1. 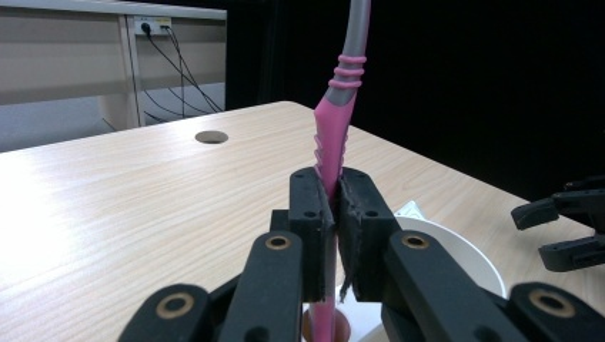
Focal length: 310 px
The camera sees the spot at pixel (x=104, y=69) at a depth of 133 cm.
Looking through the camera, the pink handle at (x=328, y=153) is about 9 cm away.
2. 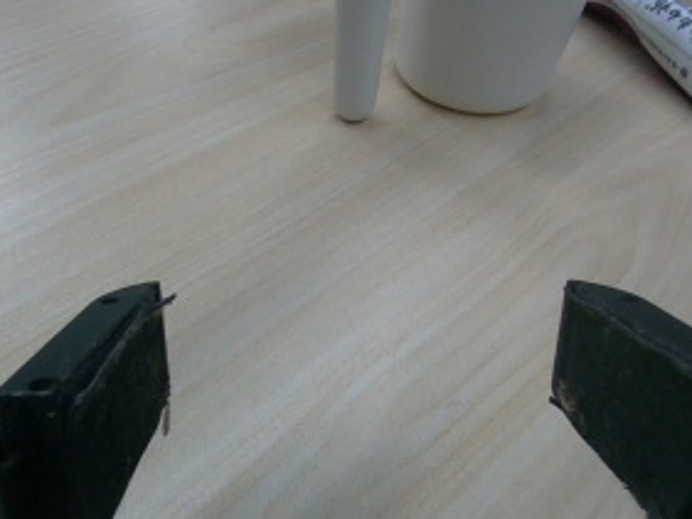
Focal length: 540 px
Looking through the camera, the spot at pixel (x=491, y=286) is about 17 cm away.
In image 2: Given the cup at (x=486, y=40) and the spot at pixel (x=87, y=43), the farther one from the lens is the spot at pixel (x=87, y=43).
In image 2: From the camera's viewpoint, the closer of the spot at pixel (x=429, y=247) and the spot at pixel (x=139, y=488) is the spot at pixel (x=139, y=488).
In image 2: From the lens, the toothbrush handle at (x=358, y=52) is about 20 cm away.
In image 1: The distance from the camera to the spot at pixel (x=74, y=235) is 27 cm.
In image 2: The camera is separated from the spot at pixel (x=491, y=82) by 22 cm.
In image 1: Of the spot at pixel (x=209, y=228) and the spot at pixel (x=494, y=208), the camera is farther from the spot at pixel (x=494, y=208).
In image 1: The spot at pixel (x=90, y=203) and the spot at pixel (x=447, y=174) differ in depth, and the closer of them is the spot at pixel (x=90, y=203).
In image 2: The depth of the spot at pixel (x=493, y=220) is 19 cm.
